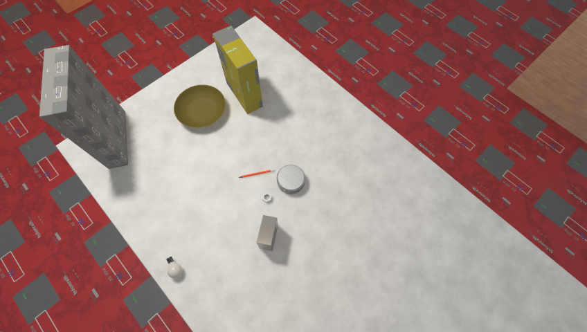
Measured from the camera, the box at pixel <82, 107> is 79 centimetres away.
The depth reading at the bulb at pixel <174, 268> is 84 centimetres.
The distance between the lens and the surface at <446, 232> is 92 centimetres.
